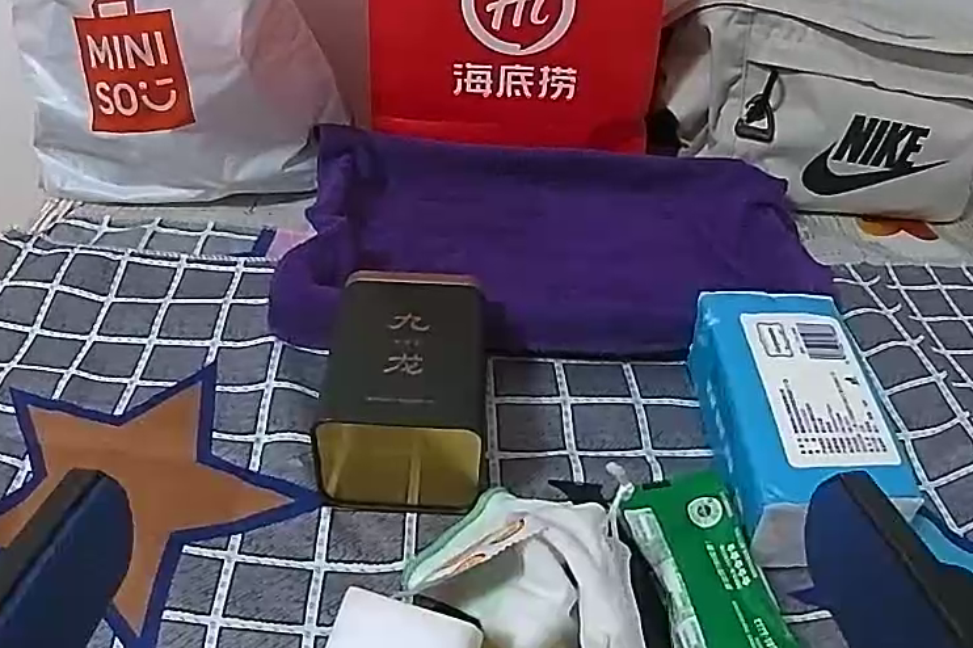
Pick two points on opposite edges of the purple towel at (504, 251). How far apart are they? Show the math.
Real size ≈ 34.7 cm
Edge pixels: (315, 235), (830, 280)
Size in pixels = sqrt((830 - 315)^2 + (280 - 235)^2) = 517 px
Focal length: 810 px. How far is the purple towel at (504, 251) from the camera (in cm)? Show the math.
Distance = focal length * real size / size in pixels = 810 * 34.7 / 517 = 54.4 cm
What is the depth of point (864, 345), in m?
0.51
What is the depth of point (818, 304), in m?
0.45
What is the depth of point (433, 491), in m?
0.38
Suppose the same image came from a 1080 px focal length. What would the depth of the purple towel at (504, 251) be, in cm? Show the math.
Distance = focal length * real size / size in pixels = 1080 * 34.7 / 517 = 72.5 cm
